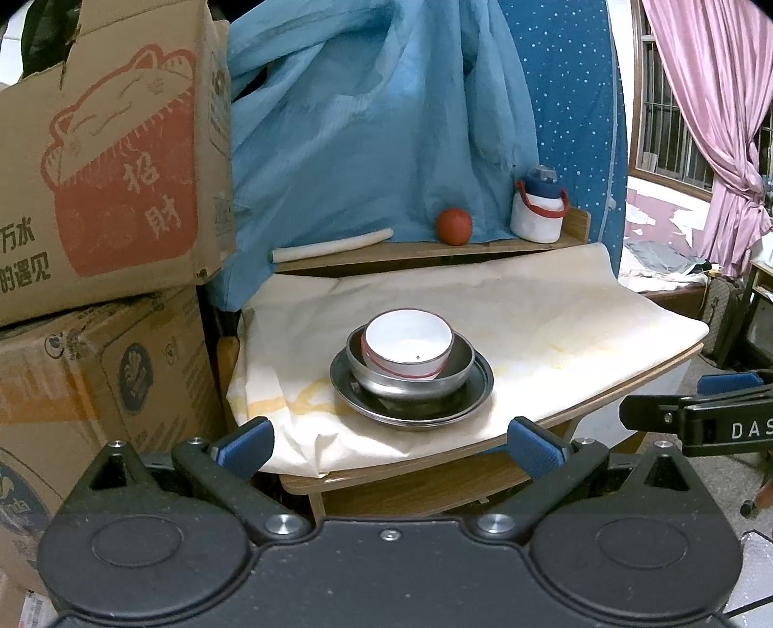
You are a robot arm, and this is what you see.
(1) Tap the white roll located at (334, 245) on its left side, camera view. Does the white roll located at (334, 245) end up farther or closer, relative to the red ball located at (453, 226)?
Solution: closer
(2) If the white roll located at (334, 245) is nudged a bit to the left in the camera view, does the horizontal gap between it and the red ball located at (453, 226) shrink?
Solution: no
